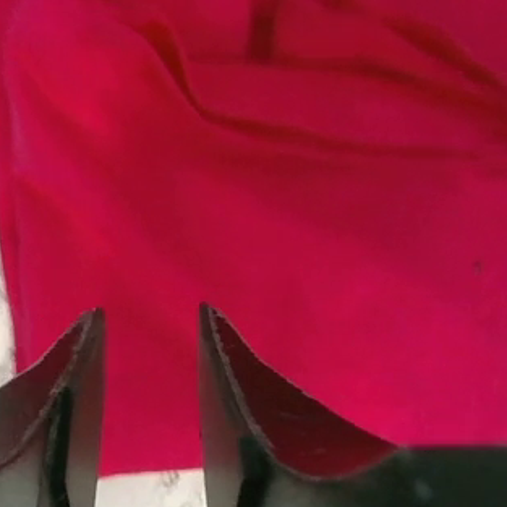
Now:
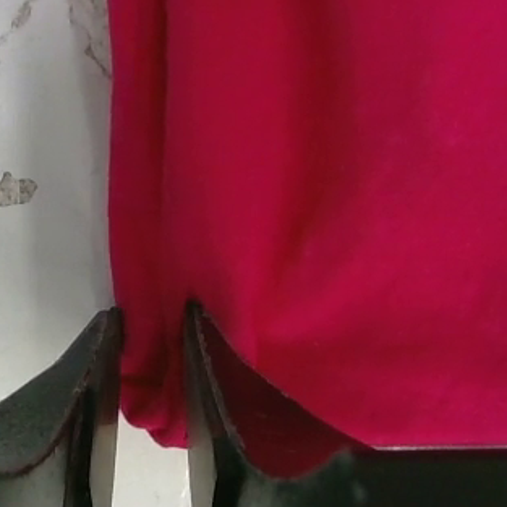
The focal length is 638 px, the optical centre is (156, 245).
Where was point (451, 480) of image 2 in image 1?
on the gripper
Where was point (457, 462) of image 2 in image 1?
on the gripper
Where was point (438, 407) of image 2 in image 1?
out of view
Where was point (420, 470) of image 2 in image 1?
on the gripper
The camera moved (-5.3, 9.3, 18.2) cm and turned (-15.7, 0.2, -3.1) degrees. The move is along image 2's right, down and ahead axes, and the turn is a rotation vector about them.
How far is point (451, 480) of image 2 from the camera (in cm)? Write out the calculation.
In image 1: it moves with the camera, so can't triangulate
Estimated depth ~ 3.2 cm
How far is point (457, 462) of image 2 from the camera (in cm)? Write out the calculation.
In image 1: it moves with the camera, so can't triangulate
Estimated depth ~ 3.3 cm
